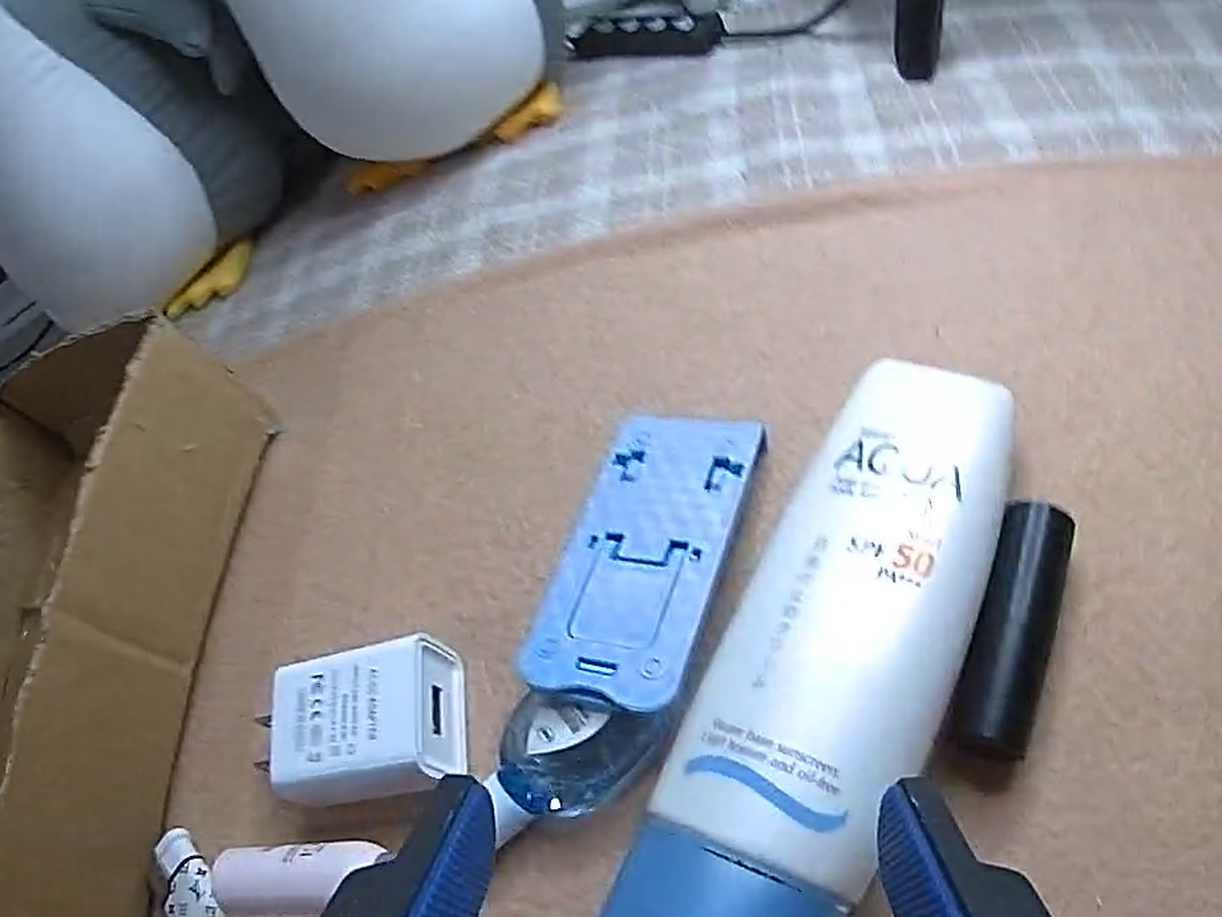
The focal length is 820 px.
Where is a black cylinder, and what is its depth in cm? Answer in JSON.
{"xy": [1010, 642], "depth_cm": 15.1}
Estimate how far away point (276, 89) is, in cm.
26.7
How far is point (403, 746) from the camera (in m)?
0.175
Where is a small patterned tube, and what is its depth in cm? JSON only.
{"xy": [194, 901], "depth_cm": 19.1}
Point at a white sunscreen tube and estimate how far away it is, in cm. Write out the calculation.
Pixel: (810, 642)
Opposite edges: (720, 641), (934, 739)
Apparent size = √((934 − 720)² + (739 − 641)²) = 235 px
True size ≈ 4.5 cm
Depth = focal length × true size / apparent size = 820 × 4.5 / 235 = 15.7 cm
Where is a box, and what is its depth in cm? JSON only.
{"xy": [121, 615], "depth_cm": 20.2}
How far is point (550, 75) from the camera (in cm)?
29.4
